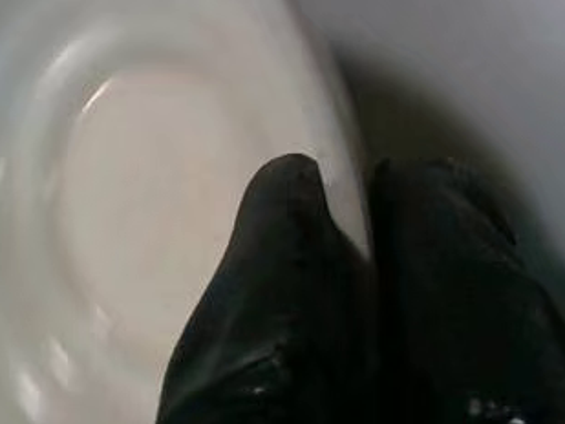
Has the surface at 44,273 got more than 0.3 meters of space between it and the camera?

no

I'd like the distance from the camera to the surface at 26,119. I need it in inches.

Maybe 6.4 inches.

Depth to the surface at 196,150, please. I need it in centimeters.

13.9 centimeters.

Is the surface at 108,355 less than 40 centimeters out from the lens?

yes

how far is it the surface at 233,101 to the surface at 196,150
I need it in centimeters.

It's about 1.5 centimeters.

